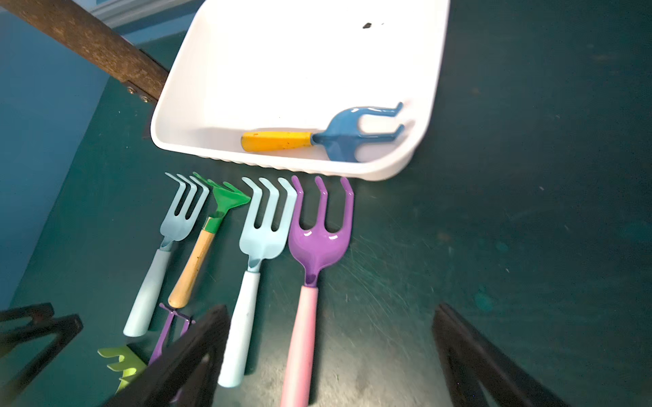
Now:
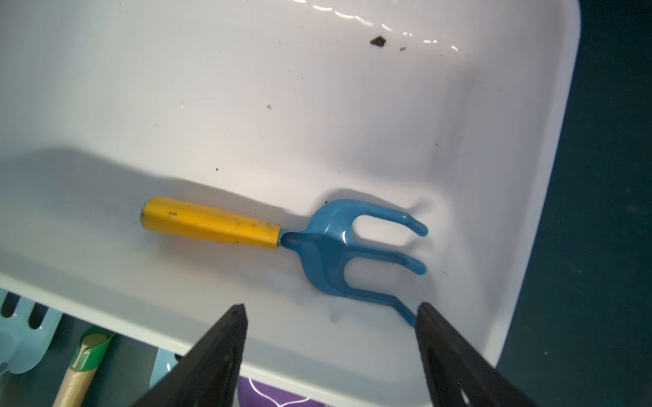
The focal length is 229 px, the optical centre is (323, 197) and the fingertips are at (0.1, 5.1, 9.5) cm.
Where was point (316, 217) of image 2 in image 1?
[332, 122]
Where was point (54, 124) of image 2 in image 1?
[204, 117]
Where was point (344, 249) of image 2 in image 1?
[353, 139]
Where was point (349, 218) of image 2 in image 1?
[355, 118]
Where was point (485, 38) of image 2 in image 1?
out of view
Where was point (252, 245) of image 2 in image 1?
[297, 145]
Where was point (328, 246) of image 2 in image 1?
[343, 139]
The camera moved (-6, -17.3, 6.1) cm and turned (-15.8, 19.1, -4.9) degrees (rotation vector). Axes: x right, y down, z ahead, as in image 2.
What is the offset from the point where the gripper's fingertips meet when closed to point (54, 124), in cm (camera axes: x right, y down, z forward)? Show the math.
Same point in image 1: (204, 117)
Lens distortion: small
With the camera's turn undone = (204, 117) rotated by (15.8, -19.1, 4.9) degrees = (55, -28)
Disparity in y = -28 - 124 = -152 px
Pixels from centre = -28 - 197 = -225 px
Depth = (focal length · move down - pixels from centre · move ahead) / disparity = (229 · (-17.3) - (-225) · 6.1) / (-152) = (-3961.7 - (-1372.5)) / (-152) = -2589.2 / (-152) = 17.0 cm
Right of the camera ≈ -20.1 cm
Down from the camera ≈ -5.0 cm
From the fingertips = (right, down, depth) - fingertips = (-20.1, -5.0, 17.0) - (0.1, 5.1, 9.5) = (-20.2, -10.1, 7.5) cm
If I closed now, would that point be between the fingertips? no
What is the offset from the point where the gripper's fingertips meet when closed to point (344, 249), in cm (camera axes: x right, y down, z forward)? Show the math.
Same point in image 1: (353, 139)
Lens distortion: small
With the camera's turn undone = (353, 139) rotated by (15.8, -19.1, 4.9) degrees = (283, 63)
Disparity in y = 63 - 249 = -186 px
Pixels from centre = 63 - 197 = -134 px
Depth = (focal length · move down - pixels from centre · move ahead) / disparity = (229 · (-17.3) - (-134) · 6.1) / (-186) = (-3961.7 - (-817.4)) / (-186) = -3144.3 / (-186) = 16.9 cm
Right of the camera ≈ 1.5 cm
Down from the camera ≈ 3.6 cm
From the fingertips = (right, down, depth) - fingertips = (1.5, 3.6, 16.9) - (0.1, 5.1, 9.5) = (1.4, -1.5, 7.4) cm
If I closed now, would that point be between the fingertips? no
